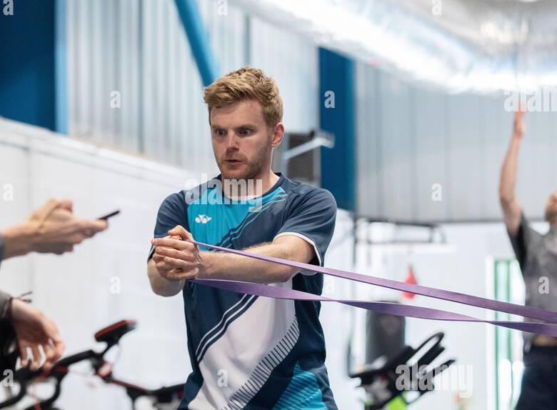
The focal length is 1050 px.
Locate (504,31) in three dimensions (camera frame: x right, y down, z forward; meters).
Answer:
(1.71, -1.32, 8.11)

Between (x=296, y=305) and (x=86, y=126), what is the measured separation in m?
4.98

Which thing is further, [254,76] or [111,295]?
[111,295]

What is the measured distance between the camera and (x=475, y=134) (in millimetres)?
10143

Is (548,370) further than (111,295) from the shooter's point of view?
No

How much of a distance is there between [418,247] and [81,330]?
4.34 meters

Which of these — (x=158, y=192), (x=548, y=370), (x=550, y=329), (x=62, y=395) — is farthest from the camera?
(x=158, y=192)

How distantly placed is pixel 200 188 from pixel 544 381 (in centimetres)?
260

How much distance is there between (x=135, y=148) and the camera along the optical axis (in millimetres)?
7630

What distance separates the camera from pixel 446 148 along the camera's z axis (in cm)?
1022

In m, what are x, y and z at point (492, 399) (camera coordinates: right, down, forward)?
(1.89, 1.72, 9.38)

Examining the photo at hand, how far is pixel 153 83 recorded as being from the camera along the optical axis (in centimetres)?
797

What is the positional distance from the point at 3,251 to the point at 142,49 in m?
6.25

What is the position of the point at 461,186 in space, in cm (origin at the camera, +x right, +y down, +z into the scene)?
(173, -18, 1006)

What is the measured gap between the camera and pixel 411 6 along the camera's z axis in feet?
23.9

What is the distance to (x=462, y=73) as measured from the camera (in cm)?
814

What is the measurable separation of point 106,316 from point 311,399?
400 centimetres

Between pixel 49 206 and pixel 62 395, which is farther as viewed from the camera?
pixel 62 395

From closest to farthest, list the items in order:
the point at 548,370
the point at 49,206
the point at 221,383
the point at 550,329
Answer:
the point at 49,206, the point at 221,383, the point at 550,329, the point at 548,370

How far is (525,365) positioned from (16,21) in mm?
3754

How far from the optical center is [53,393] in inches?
207

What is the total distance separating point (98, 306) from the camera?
6002mm

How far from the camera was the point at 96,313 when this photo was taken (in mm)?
5977
